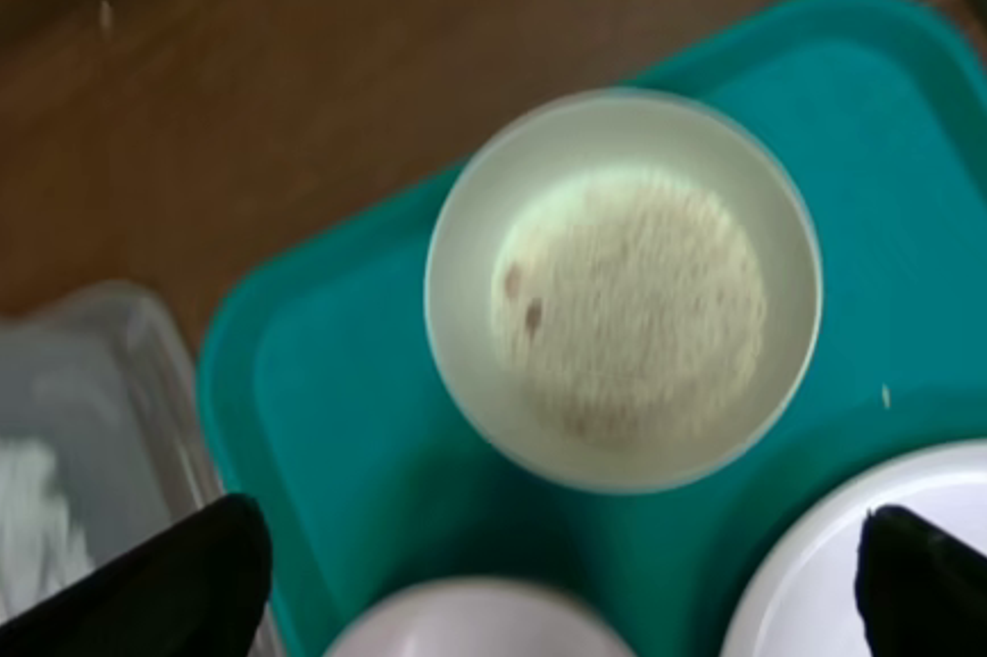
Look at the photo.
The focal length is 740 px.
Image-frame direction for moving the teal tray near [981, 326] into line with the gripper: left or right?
left

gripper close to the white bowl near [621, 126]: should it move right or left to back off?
left

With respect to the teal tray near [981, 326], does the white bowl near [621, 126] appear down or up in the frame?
up

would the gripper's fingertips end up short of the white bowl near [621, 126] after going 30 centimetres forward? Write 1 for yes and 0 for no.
0

